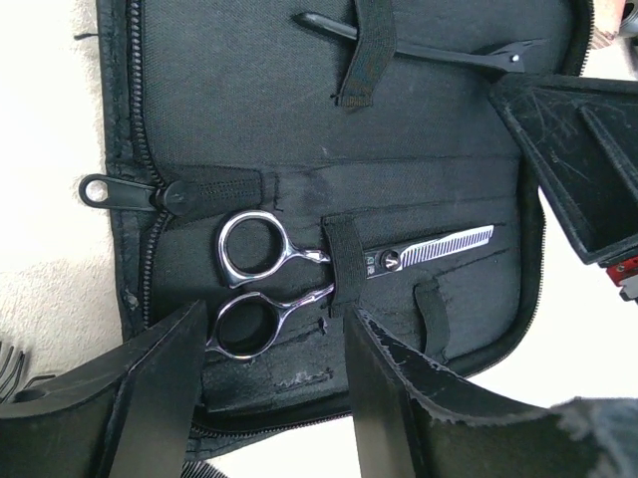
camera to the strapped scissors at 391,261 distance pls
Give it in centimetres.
approximately 18.7 cm
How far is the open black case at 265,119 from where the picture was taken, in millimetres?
approximately 145 mm
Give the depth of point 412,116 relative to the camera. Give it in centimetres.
approximately 18.2 cm
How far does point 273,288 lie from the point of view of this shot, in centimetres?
approximately 15.8 cm
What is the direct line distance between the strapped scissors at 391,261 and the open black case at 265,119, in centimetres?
approximately 8.2 cm
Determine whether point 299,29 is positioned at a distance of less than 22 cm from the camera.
yes
